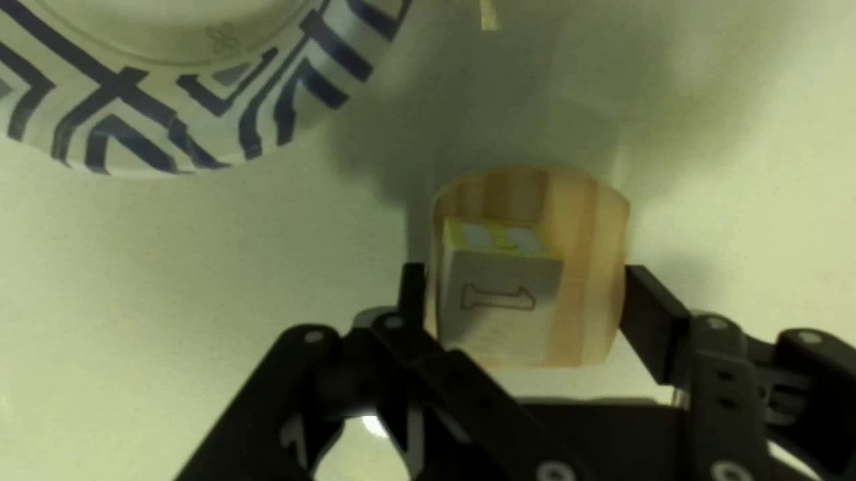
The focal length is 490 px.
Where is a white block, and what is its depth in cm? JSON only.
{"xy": [498, 301], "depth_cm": 13.1}
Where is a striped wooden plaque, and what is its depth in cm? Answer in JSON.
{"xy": [588, 267], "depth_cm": 15.7}
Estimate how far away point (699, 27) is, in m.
0.155
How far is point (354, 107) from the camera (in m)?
0.159
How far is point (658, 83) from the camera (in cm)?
16.1
